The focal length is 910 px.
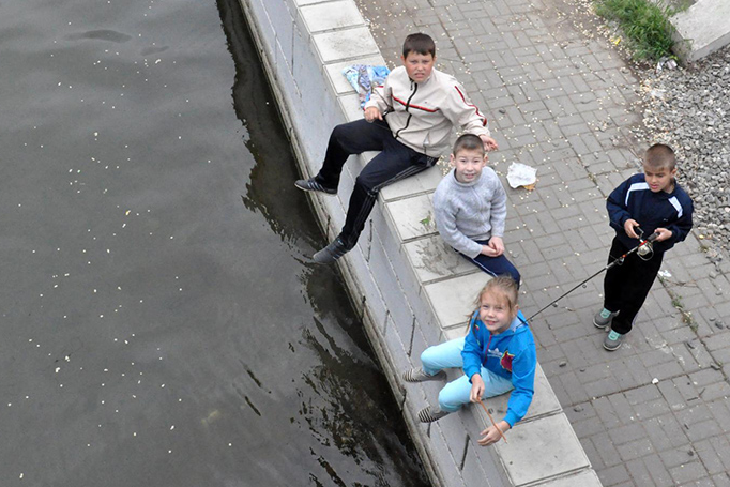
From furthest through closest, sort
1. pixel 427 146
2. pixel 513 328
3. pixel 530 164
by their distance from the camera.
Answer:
pixel 530 164
pixel 427 146
pixel 513 328

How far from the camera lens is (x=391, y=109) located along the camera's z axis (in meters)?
6.33

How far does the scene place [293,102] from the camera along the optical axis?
27.2 ft

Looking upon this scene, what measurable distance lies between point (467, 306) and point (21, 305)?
364 centimetres

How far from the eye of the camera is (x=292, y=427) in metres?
6.63

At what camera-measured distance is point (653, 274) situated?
624 centimetres

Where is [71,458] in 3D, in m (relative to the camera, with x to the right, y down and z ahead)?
(-2.04, 1.49, 6.32)

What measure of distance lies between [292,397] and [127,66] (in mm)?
4211

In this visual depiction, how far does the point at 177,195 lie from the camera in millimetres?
8074

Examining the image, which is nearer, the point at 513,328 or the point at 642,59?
the point at 513,328

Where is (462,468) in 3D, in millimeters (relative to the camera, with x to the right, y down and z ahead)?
(606, 1392, 5669)

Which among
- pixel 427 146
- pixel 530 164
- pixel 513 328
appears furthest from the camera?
pixel 530 164

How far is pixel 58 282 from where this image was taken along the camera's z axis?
24.0 ft

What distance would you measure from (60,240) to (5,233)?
0.46 metres

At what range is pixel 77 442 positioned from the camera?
6405 mm

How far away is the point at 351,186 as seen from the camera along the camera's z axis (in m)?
6.94

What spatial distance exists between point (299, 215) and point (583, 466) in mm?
3836

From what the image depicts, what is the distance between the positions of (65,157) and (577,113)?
4682mm

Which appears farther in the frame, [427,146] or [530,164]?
[530,164]

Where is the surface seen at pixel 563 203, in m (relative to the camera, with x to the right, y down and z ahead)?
(1.66, -0.33, 7.61)

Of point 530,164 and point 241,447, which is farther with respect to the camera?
point 530,164

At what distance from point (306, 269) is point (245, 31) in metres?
3.35

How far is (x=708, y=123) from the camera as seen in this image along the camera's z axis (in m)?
8.16
